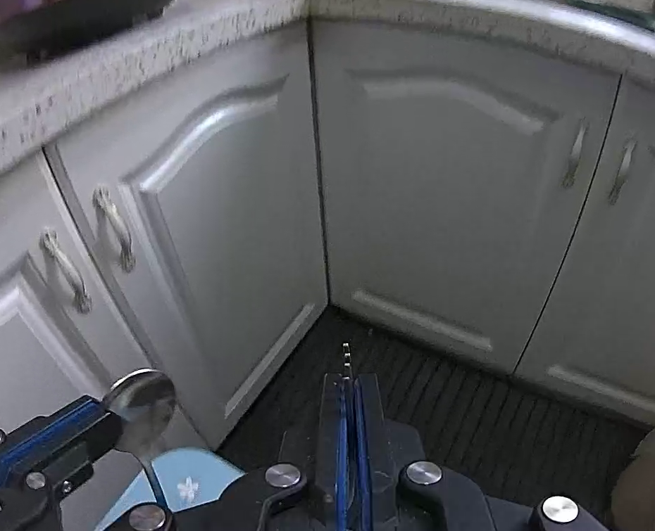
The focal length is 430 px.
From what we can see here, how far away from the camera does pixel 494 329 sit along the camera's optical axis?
32.20 inches

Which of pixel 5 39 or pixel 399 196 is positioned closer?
pixel 5 39

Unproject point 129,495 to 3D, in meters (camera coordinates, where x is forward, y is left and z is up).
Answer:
(0.304, 0.170, -0.194)

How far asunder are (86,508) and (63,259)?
381 mm

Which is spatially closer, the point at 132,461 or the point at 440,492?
the point at 440,492

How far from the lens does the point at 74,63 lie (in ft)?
1.16

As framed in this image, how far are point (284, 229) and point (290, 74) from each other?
269mm

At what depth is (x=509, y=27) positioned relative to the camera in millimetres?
437

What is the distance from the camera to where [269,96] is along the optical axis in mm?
589

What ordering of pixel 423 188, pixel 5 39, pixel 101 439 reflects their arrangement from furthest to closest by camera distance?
pixel 423 188 → pixel 5 39 → pixel 101 439

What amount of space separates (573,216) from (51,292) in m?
0.69

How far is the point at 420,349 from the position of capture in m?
1.00

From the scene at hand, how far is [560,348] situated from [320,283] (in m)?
0.53

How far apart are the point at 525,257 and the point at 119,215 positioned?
1.977ft

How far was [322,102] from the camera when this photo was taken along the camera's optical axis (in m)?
0.69

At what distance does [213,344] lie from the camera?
0.67 m

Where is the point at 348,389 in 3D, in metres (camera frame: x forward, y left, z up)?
(0.114, -0.006, -0.033)

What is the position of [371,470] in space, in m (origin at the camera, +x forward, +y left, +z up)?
(0.079, -0.009, -0.041)

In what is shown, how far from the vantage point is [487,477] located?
0.76 meters

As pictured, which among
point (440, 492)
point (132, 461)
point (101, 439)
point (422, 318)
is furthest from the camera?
point (422, 318)

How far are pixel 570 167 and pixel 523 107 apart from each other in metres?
0.10

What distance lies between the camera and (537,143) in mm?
538

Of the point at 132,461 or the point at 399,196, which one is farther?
the point at 399,196
